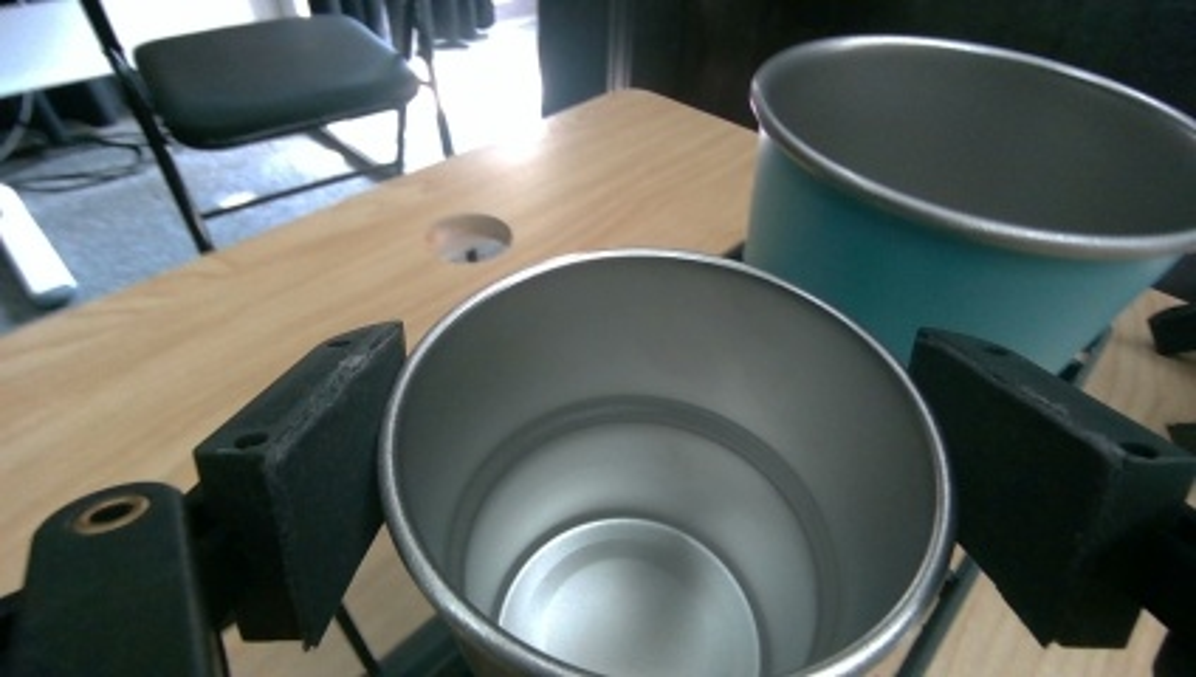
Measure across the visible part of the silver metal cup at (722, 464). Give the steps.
Physical size ≈ 6.8 cm
Edge pixels: (379, 464), (946, 464)
Apparent size = 946 − 379 = 567 px
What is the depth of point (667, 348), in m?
0.111
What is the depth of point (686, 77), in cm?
147.7
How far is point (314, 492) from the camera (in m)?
0.070
